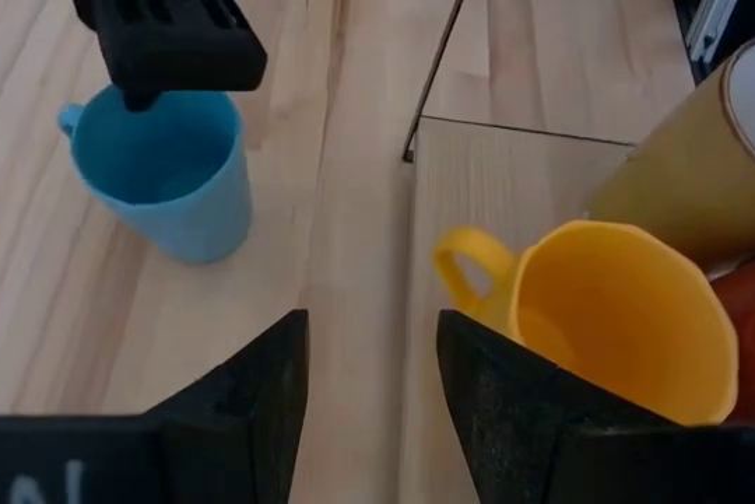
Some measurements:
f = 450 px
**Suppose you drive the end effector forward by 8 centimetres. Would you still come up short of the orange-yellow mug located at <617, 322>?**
Yep

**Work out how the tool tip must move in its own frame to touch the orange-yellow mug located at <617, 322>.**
Right by 12 centimetres; down by 5 centimetres; forward by 10 centimetres

